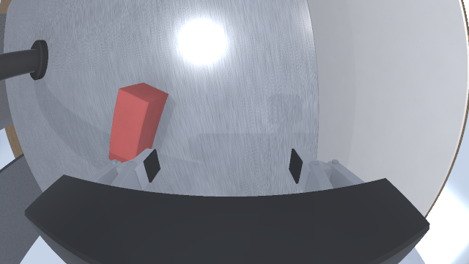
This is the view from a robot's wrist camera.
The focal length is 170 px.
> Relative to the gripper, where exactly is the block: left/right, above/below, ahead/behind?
It needs 9.7 cm to the left, 1.9 cm up and 4.5 cm forward.
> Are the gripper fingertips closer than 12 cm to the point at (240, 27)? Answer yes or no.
no
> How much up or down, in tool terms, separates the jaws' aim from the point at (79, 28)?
Just 17.2 cm up.
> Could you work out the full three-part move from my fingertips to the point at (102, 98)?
Move 20.2 cm to the left, 4.0 cm up and 10.4 cm forward.
